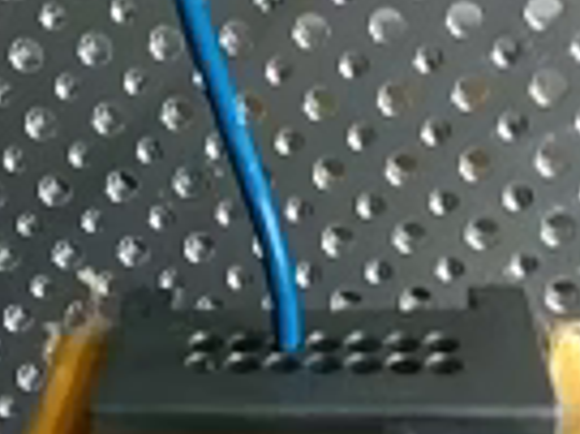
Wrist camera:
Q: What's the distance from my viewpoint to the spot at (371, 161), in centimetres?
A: ~34.8 cm
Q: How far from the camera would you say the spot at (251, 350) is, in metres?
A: ~0.123 m
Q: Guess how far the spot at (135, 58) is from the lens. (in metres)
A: ~0.349 m
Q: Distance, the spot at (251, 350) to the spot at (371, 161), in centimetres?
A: ~22.8 cm
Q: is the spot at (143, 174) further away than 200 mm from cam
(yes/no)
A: Yes
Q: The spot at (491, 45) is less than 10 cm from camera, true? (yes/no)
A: No
